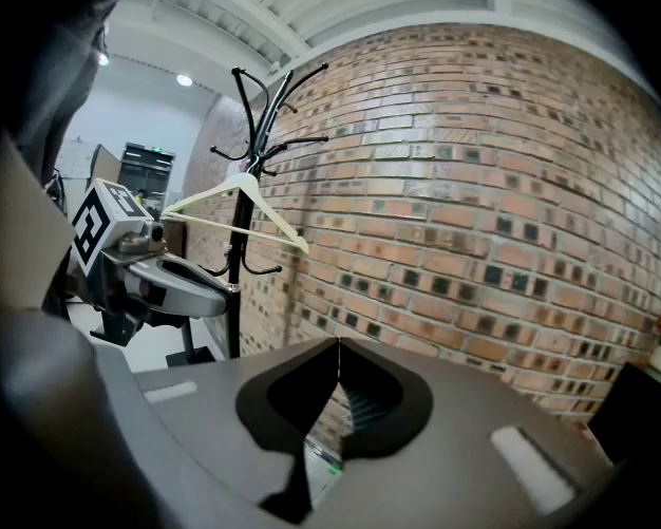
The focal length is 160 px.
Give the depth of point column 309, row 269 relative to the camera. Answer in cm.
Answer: Roughly 68 centimetres from the viewpoint.
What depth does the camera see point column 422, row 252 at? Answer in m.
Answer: I'd say 0.40 metres.
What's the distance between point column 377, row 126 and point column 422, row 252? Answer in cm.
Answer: 48 centimetres
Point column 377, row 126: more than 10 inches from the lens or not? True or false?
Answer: True.
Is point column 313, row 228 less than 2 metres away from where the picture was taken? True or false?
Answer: True.
